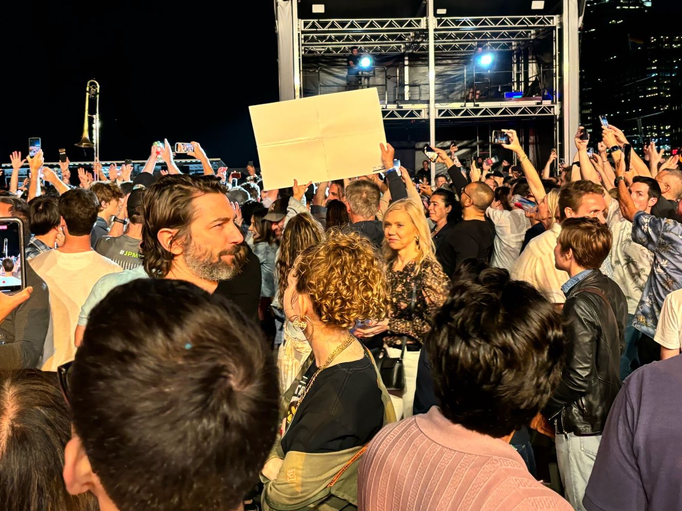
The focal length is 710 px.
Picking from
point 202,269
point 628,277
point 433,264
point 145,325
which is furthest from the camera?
point 628,277

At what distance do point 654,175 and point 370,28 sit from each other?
1261 cm

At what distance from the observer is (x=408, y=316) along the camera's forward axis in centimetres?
426

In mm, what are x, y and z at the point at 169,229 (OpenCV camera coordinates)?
(-782, -121, 3240)

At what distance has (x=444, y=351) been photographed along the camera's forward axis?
1.86 meters

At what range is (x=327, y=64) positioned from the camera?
71.8 feet

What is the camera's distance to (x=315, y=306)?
2861 mm

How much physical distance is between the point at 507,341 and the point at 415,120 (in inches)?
816

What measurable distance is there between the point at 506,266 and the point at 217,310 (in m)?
5.98

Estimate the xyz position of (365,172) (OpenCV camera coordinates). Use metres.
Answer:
(0.23, -0.80, 6.80)

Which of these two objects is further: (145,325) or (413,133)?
(413,133)

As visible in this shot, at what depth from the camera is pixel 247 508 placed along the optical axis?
3.74 metres

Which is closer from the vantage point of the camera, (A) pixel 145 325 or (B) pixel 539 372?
(A) pixel 145 325

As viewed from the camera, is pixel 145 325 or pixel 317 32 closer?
pixel 145 325

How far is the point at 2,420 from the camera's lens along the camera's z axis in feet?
4.54

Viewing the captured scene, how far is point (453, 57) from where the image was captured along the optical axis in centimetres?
2308

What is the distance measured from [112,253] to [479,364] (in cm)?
394

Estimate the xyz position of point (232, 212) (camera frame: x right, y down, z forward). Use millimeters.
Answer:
(-509, -204, 3337)

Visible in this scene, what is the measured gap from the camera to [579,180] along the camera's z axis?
5.34 meters

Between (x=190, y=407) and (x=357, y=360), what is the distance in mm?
1788

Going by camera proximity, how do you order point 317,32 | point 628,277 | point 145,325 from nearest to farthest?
point 145,325
point 628,277
point 317,32

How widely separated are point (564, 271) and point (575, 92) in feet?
46.5

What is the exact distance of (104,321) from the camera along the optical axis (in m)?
1.03
